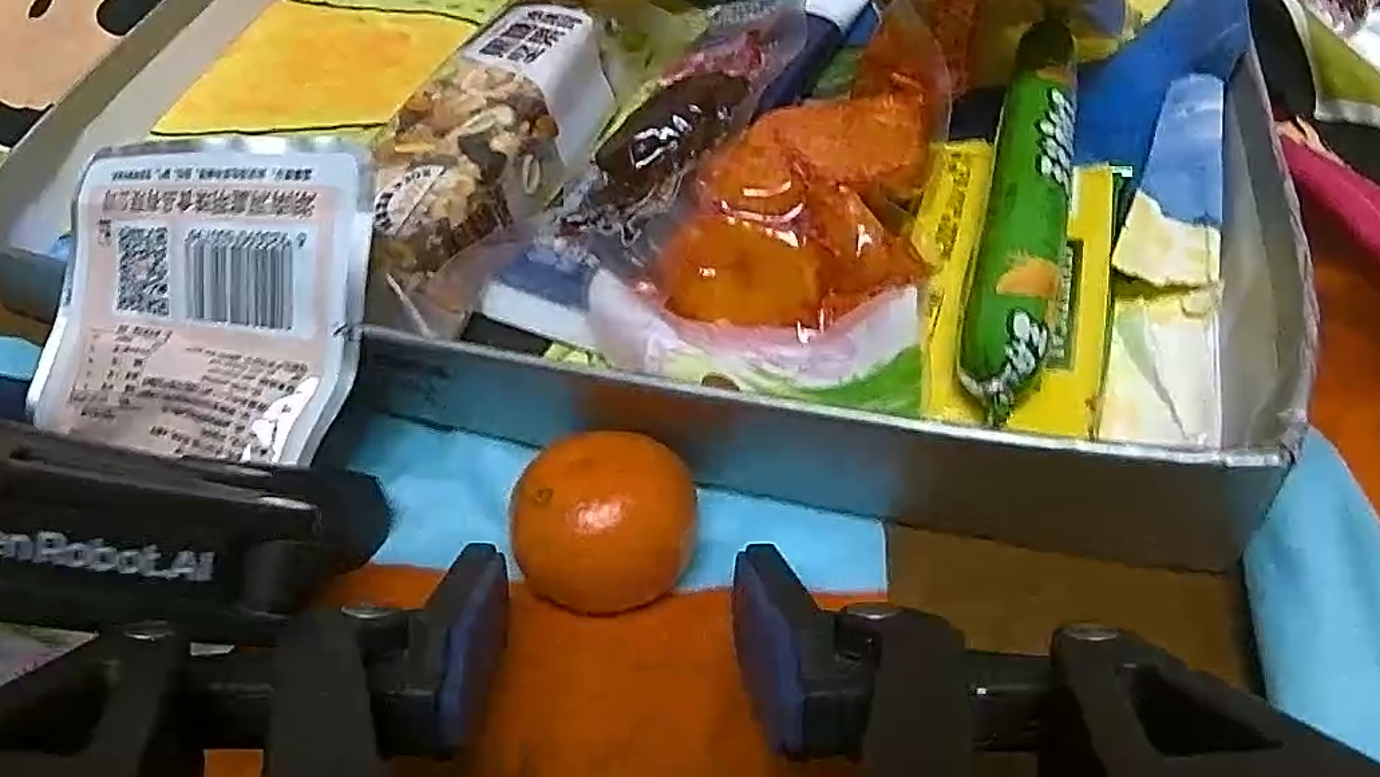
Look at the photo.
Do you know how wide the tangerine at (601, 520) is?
3.2 centimeters
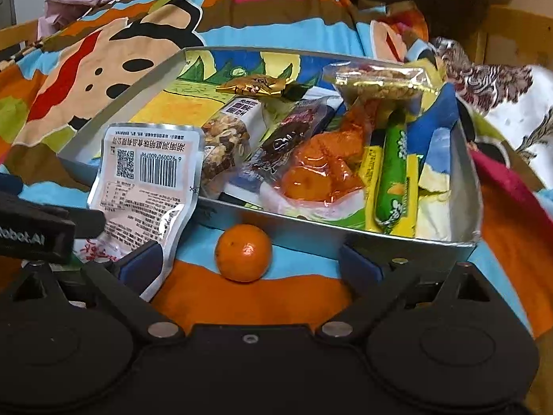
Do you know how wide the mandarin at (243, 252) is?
3.2 centimeters
